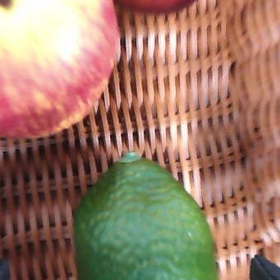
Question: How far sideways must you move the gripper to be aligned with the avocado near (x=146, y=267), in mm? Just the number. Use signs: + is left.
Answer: -4

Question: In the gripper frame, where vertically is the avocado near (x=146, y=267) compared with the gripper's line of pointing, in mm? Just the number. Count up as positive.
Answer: 3

